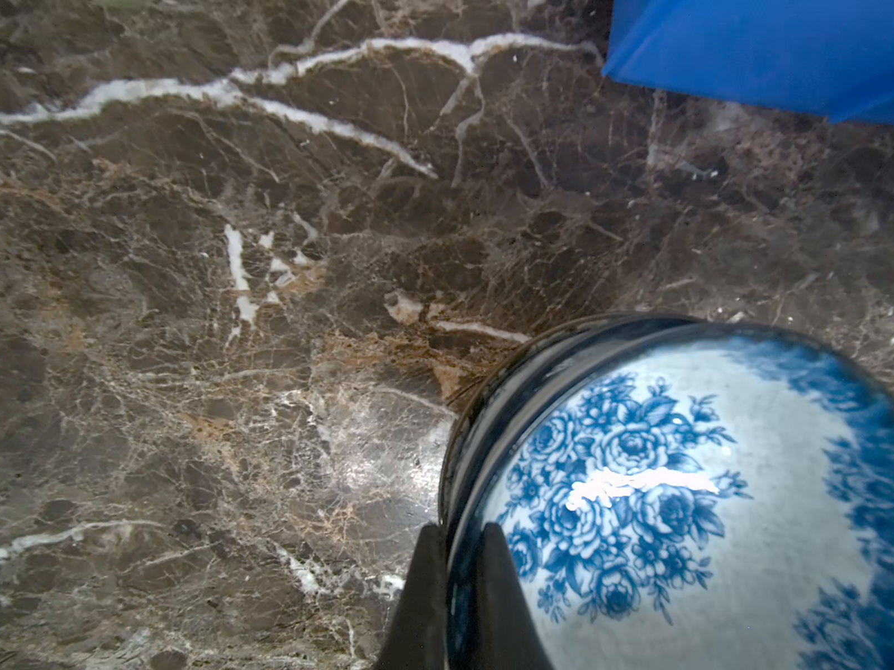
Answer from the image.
Vertical direction of the floral bowl located at (706,489) from the blue bin located at (885,61) in the frame: down
If the blue bin located at (885,61) were picked up and set down at the floral bowl located at (706,489), it would have traveled across the image to the left.
